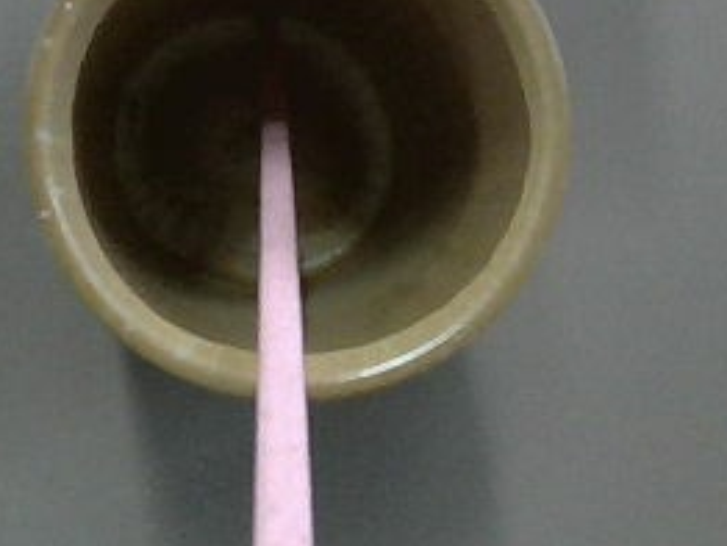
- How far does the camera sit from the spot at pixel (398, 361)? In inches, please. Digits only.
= 8.1
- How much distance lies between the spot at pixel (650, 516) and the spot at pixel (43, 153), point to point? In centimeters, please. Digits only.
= 20.5
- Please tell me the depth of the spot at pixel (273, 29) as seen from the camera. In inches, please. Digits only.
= 12.2
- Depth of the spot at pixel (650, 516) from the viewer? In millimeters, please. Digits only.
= 343
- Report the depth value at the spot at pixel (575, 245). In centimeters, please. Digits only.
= 33.5
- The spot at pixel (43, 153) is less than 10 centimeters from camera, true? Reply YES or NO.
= NO
